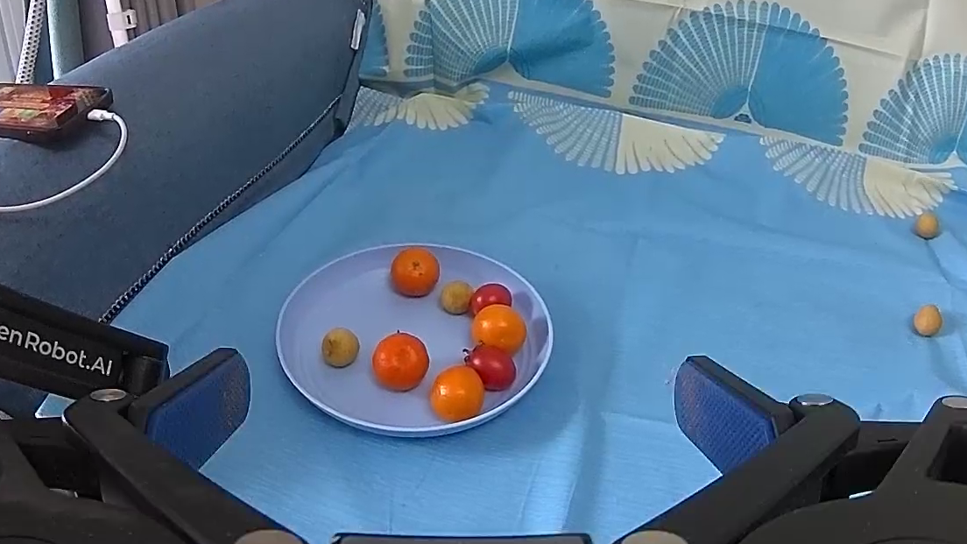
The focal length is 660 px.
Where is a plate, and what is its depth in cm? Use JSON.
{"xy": [304, 317], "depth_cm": 46.5}
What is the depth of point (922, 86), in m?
0.63
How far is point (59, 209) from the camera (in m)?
0.38
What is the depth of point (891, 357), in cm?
42.1
